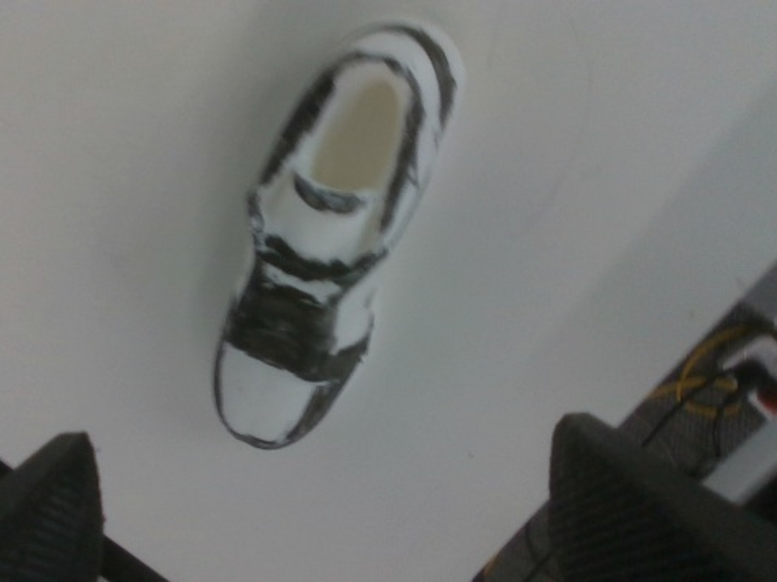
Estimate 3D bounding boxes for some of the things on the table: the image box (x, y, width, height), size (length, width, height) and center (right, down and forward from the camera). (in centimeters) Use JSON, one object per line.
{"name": "black and white shoe", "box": [214, 23, 249, 427], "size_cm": [15.9, 4.8, 7.2], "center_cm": [-2.2, -1.2, 25.7]}

